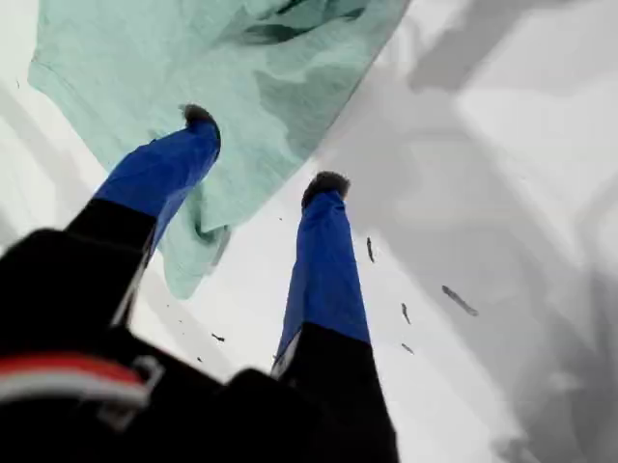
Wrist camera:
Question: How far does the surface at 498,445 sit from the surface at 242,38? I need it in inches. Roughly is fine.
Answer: 9 in.

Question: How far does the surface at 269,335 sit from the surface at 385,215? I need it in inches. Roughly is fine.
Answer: 5 in.

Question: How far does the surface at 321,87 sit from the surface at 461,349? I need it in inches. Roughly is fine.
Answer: 5 in.

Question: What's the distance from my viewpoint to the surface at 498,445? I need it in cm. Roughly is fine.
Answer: 23 cm.

